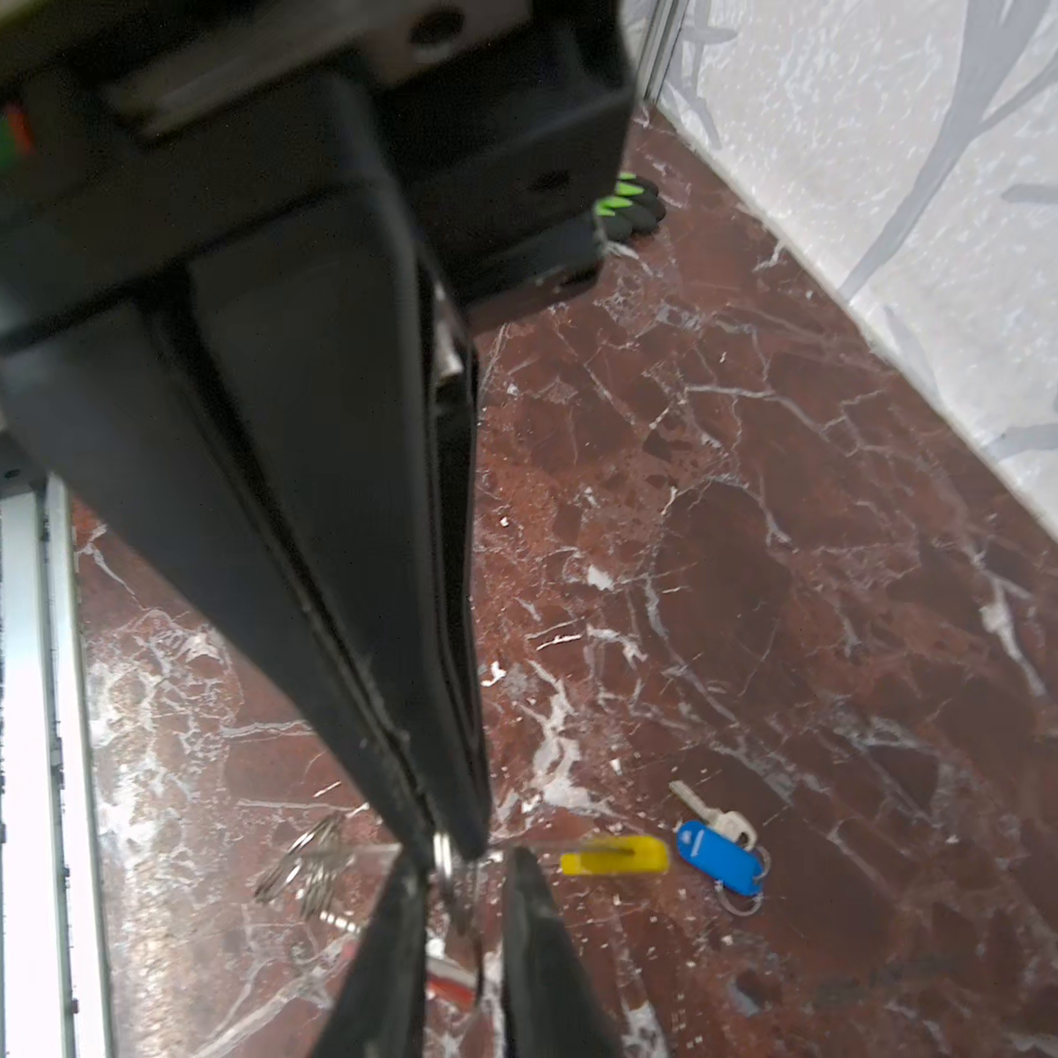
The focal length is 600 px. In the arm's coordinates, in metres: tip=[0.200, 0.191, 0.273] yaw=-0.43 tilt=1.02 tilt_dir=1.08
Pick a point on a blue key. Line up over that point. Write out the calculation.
Blue key: pixel (712, 853)
Going straight down, the gripper lands at: (451, 873)
Error right in the image ≈ 0.171 m
Error up in the image ≈ 0.025 m
Image right, in the arm's axes = (cos(yaw), sin(yaw)) = (cos(-0.43), sin(-0.43)) = (0.909, -0.417)
Image up, in the arm's axes = (-sin(yaw), cos(yaw)) = (0.417, 0.909)
Move = error right × image right + error up × image up = 0.171 × (0.909, -0.417) + 0.025 × (0.417, 0.909) = (0.166, -0.049) m
Goal = tip + move = (0.200, 0.191) + (0.166, -0.049) = (0.366, 0.142) m
Distance to move = √(0.166² + (-0.049)²) = 0.173 m
Lined up already (within 0.02 m)? 0.173 ≥ 0.02, so no
